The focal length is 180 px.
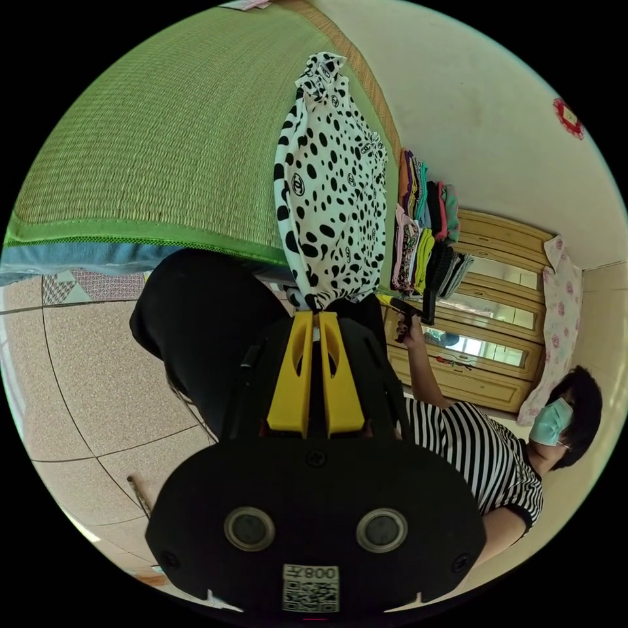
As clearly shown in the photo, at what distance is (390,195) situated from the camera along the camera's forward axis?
0.76 meters

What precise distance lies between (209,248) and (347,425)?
8.21 inches

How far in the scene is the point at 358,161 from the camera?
0.40 metres

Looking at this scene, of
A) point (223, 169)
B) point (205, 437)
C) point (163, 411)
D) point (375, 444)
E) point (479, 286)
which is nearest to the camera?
point (375, 444)

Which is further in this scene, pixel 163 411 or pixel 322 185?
pixel 163 411

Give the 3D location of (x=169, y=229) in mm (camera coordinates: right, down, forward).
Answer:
(-143, -87, 130)

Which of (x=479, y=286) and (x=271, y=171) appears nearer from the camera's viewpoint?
(x=271, y=171)

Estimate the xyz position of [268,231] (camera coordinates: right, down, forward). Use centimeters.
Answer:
(-6.9, -12.4, 23.6)

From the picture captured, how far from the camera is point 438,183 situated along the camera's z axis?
1.07 metres

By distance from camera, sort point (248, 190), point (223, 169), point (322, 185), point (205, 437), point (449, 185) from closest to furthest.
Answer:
point (223, 169) < point (248, 190) < point (322, 185) < point (205, 437) < point (449, 185)

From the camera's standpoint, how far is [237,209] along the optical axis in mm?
189

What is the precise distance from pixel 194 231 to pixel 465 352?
2.13 m

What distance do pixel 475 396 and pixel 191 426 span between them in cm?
241.1

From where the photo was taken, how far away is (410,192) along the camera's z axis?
33.38 inches

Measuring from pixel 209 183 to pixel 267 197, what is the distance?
0.291 feet

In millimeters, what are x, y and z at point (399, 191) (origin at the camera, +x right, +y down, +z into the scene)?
(491, -763, 875)

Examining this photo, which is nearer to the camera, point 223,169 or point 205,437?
point 223,169

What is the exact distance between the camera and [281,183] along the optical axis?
20.8cm

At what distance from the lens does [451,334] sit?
1.54 meters

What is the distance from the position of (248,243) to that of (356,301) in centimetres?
46.5

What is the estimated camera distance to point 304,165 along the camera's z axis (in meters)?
0.25

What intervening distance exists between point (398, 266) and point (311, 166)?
2.785 feet

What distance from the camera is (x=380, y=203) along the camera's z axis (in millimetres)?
604
